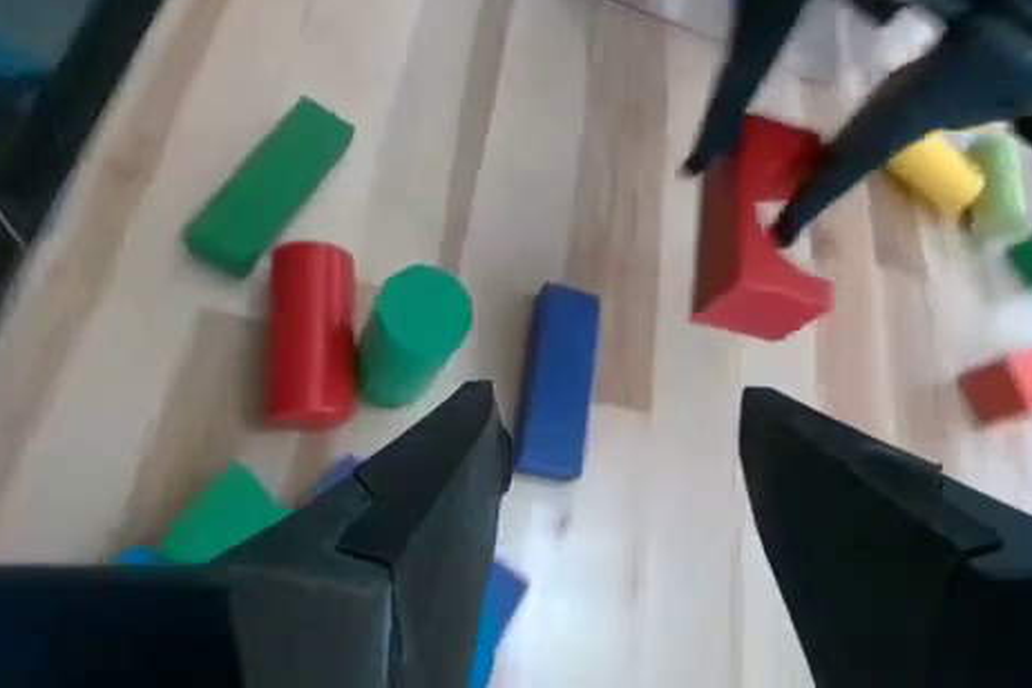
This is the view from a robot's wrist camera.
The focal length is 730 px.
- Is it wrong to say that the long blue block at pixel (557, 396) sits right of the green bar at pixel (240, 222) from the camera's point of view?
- No.
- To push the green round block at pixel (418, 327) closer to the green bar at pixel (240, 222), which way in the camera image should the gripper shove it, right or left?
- Left.
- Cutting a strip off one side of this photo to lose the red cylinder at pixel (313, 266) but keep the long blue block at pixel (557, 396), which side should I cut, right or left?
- Left.
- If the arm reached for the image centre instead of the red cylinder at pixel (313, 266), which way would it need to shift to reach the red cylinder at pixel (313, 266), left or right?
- Left.
